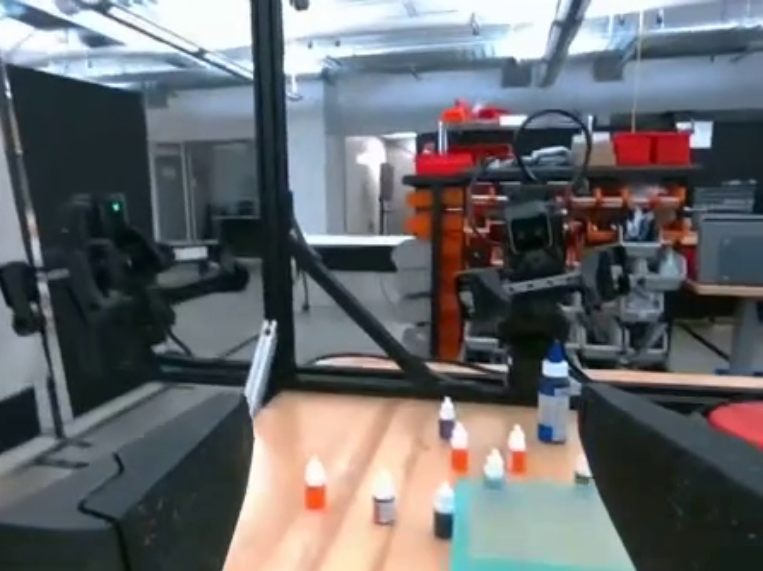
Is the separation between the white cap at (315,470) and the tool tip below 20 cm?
nope

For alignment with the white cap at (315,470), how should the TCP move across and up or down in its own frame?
5.5 cm left and 26.5 cm down

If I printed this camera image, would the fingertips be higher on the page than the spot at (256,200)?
nope

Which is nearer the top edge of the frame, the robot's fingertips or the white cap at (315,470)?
the robot's fingertips

